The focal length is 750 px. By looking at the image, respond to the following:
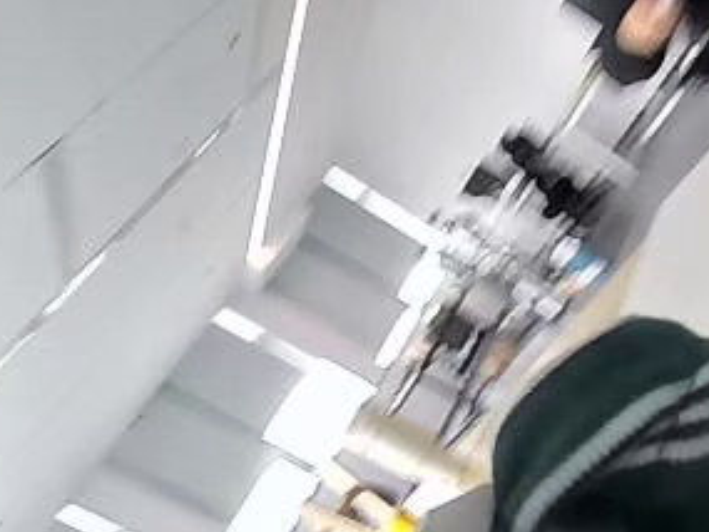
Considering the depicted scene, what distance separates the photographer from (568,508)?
3.31 inches

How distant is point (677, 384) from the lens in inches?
3.53

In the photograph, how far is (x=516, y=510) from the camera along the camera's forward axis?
0.08m

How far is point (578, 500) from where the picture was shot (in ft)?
0.28
